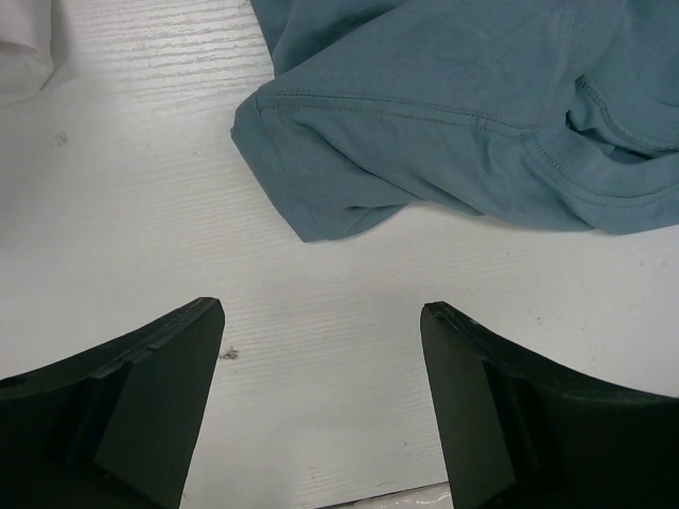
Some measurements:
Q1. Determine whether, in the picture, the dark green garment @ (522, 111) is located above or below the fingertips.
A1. above

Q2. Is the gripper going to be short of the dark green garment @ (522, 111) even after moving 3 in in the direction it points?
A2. yes

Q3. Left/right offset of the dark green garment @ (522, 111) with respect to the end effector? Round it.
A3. right: 10 cm

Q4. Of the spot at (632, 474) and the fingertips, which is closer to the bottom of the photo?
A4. the spot at (632, 474)

